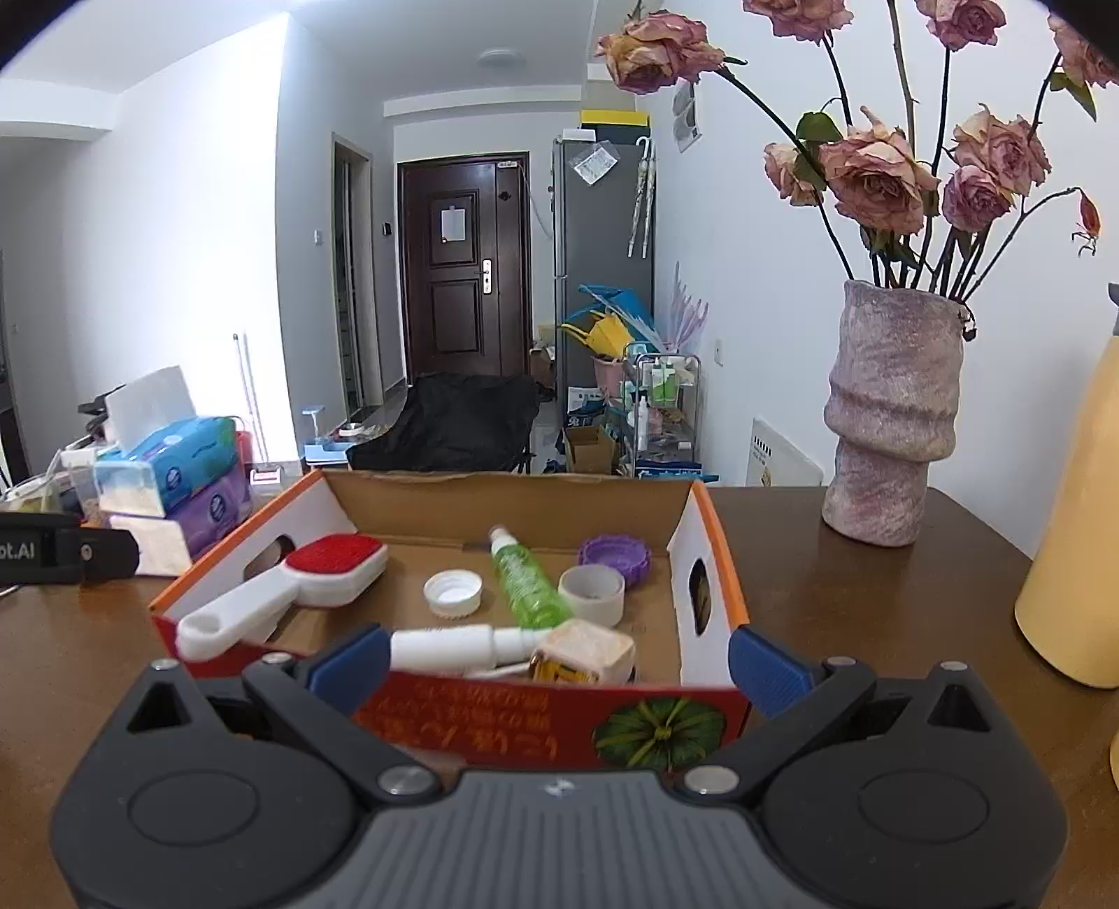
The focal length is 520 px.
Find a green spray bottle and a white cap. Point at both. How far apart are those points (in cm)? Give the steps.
Green spray bottle: at (525, 581), depth ~ 34.2 cm
White cap: at (453, 593), depth ~ 35.6 cm
Gap across the image ~ 5.3 cm
Depth gap = 35.6 - 34.2 = 1.4 cm
Straight-line distance = sqrt(gap across the image**2 + depth gap**2) = sqrt(5.3**2 + 1.4**2) = 5.5 cm
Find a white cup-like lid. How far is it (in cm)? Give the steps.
Location: (593, 593)
Opposite edges: (558, 584), (624, 600)
Size in the image = sqrt((624 - 558)**2 + (600 - 584)**2) = 68 px
Physical size ~ 4.7 cm
Depth = focal length * physical size / size in the image = 520 * 4.7 / 68 = 35.9 cm
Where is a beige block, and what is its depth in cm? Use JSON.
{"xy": [588, 654], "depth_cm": 23.9}
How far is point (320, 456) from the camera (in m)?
2.64
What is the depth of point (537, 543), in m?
0.44
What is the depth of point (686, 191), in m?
1.91
